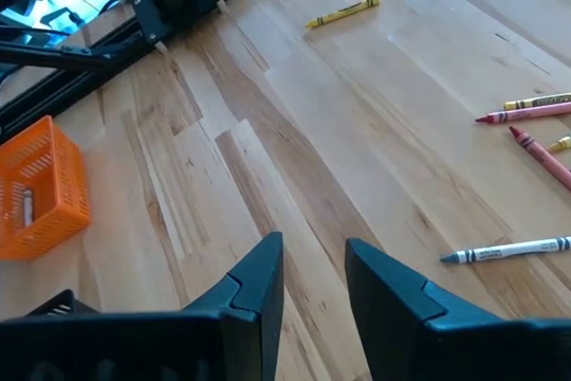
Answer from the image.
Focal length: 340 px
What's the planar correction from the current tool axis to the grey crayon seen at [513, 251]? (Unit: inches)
Right 6.0 in / down 2.9 in.
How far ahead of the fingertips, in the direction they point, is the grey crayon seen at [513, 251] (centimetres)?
12.1 cm.
